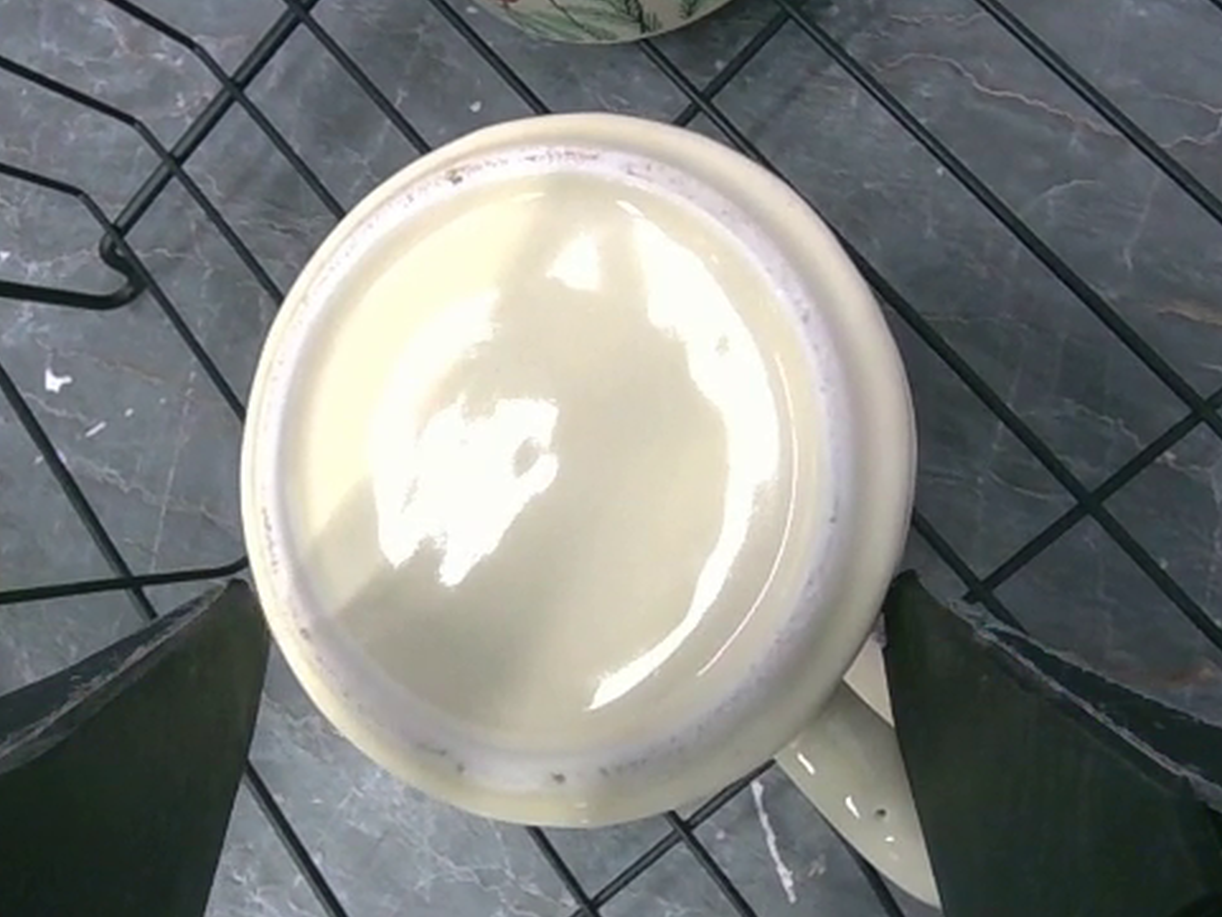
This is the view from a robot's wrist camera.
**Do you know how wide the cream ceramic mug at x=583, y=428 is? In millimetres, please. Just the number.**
93

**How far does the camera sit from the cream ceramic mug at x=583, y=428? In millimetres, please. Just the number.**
149

